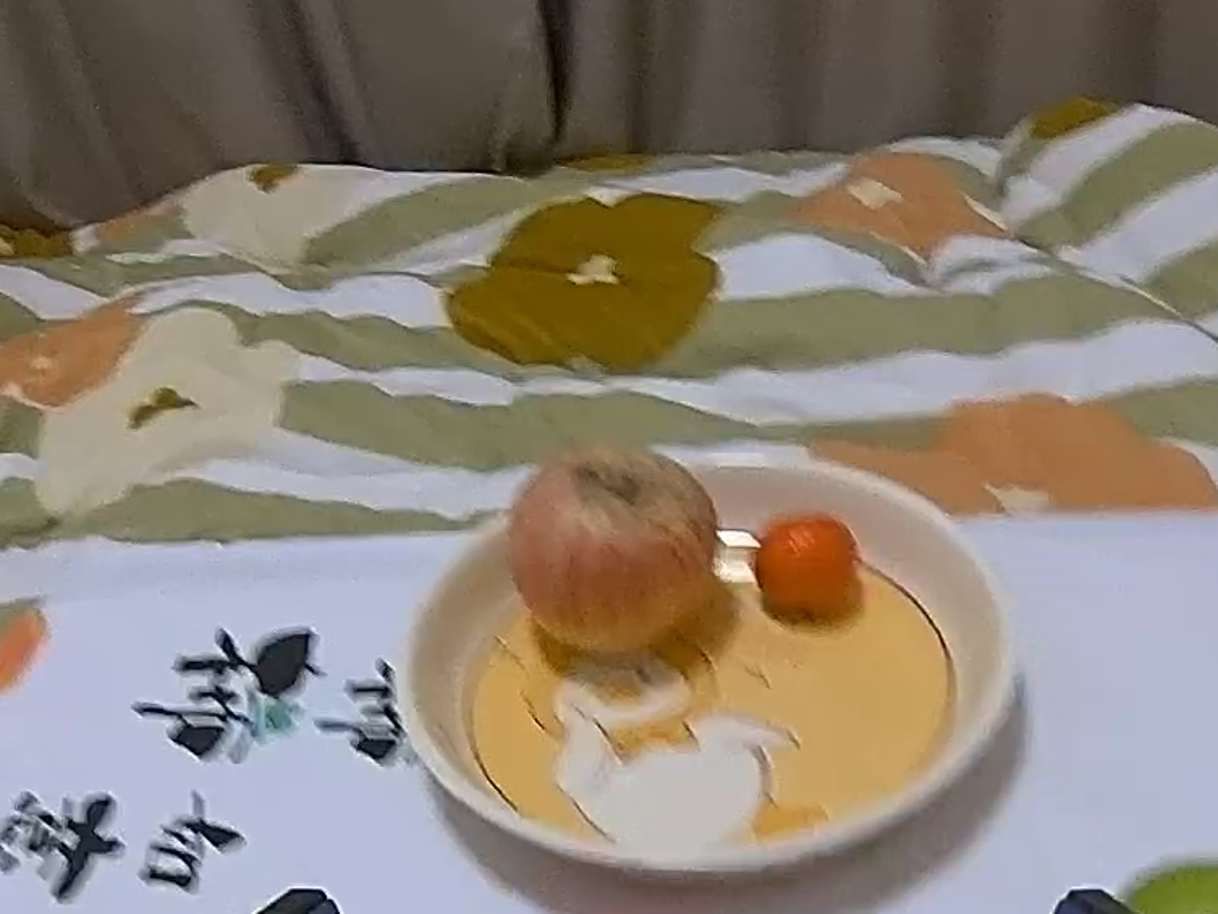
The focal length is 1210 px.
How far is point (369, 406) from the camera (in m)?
0.914
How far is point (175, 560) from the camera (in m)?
0.503
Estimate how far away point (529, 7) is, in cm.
113.0
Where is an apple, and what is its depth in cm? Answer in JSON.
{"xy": [1212, 906], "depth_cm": 26.2}
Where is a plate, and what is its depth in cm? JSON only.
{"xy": [717, 753], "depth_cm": 37.5}
